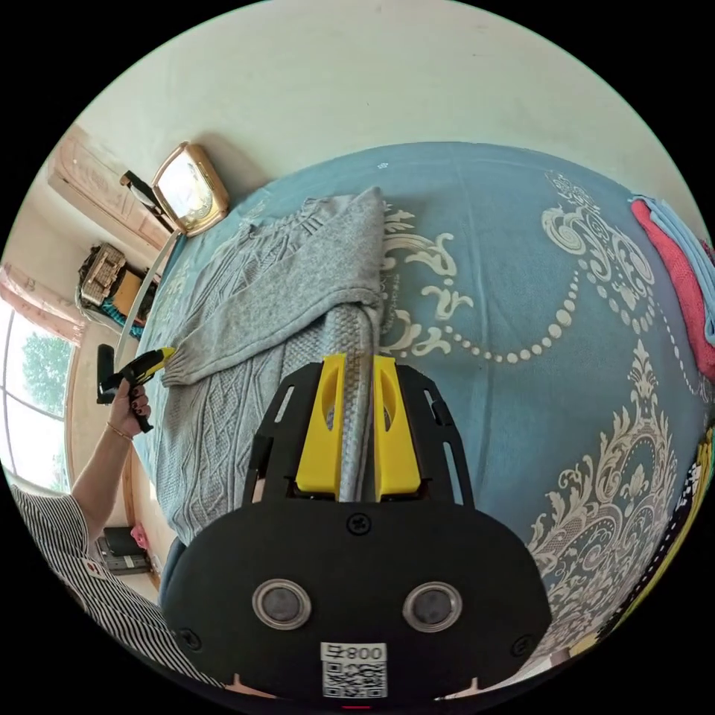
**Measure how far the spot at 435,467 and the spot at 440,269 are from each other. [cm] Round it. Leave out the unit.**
23

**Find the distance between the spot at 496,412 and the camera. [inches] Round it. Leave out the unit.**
7

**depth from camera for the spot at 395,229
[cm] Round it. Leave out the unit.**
27

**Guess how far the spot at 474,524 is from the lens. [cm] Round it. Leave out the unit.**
4

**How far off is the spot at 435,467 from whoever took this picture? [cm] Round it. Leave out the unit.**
6

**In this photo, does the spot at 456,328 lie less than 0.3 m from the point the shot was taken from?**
Yes.

